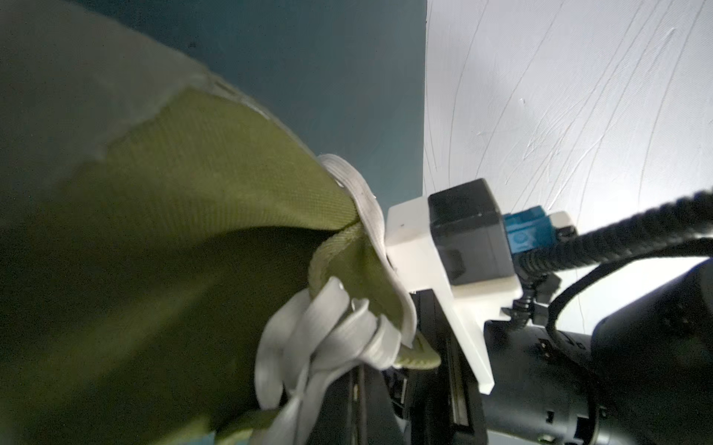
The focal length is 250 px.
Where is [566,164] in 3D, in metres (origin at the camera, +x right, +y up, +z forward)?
(0.370, 0.084, 0.432)

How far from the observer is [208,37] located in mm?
103

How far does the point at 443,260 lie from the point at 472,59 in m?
0.464

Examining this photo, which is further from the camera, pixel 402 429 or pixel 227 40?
pixel 402 429

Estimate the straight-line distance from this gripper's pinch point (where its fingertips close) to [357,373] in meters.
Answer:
0.016

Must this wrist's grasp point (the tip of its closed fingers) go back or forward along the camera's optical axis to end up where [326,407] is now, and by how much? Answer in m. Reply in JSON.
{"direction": "back", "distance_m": 0.029}

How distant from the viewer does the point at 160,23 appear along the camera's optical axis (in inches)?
3.48

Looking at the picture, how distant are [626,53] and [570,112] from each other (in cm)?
8.6

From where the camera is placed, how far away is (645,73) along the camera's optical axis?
0.350m

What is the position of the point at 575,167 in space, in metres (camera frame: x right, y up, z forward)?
(0.381, 0.080, 0.428)

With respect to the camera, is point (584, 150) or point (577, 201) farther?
point (577, 201)

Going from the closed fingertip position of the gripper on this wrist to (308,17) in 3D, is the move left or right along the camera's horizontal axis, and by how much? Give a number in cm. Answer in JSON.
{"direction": "left", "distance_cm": 2.8}

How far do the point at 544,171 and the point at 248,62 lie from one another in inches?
20.29

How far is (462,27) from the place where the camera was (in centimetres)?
42.3

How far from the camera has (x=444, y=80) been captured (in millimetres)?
466

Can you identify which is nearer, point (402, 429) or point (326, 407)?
point (326, 407)

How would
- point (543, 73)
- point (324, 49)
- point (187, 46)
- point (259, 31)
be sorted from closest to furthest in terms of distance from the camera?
1. point (187, 46)
2. point (259, 31)
3. point (324, 49)
4. point (543, 73)

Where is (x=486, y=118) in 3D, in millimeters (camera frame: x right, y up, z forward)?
(246, 169, 461)

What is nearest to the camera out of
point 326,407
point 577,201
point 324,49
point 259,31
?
point 326,407

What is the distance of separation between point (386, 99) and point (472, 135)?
285mm

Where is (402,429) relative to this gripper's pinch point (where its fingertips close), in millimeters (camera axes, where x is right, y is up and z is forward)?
(26, -57, 38)

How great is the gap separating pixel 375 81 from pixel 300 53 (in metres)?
0.113

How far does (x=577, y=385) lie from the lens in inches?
5.58

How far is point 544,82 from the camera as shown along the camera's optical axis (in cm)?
40.4

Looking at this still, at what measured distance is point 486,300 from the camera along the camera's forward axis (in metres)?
0.101

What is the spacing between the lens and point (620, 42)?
34.9cm

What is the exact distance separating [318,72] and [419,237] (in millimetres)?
128
